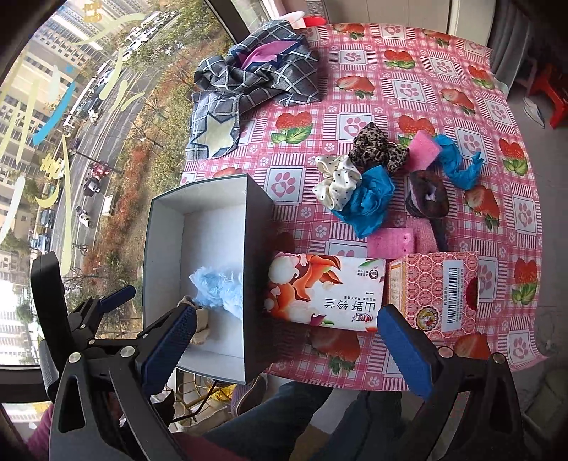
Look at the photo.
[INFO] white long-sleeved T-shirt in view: False.
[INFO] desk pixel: column 426, row 82
